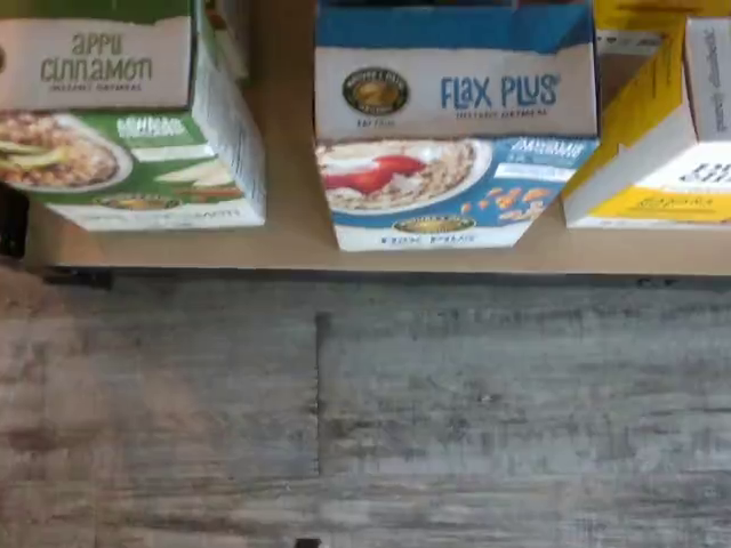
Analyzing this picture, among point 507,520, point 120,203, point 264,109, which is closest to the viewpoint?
point 120,203

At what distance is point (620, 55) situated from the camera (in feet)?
1.69

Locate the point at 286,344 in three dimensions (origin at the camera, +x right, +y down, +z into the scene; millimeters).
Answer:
(-74, 48, 571)

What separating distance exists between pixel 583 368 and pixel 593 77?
31.5 centimetres

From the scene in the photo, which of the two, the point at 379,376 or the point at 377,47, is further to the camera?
the point at 379,376

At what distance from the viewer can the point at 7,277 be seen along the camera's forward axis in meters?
0.58

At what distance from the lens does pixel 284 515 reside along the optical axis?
555 mm

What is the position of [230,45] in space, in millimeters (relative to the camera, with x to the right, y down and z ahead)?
(-96, -160, 458)

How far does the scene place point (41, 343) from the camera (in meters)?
0.57

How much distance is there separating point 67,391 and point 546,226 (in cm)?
40.5

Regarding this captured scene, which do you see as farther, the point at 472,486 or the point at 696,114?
the point at 472,486

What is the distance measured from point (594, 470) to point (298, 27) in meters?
0.41

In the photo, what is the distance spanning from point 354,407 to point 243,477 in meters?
0.11

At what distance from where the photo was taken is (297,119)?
509mm

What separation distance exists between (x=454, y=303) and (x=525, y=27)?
0.963 feet

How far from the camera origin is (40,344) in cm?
57.5

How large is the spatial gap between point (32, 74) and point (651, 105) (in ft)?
0.95

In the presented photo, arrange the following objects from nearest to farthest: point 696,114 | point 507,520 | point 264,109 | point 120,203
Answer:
point 696,114 → point 120,203 → point 264,109 → point 507,520

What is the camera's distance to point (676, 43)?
315 millimetres

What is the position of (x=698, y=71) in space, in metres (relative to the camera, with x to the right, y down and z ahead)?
(0.142, -0.095, 0.305)

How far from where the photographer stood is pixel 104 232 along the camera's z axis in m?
0.50

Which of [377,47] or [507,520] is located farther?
[507,520]

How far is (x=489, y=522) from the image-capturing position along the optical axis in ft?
1.81
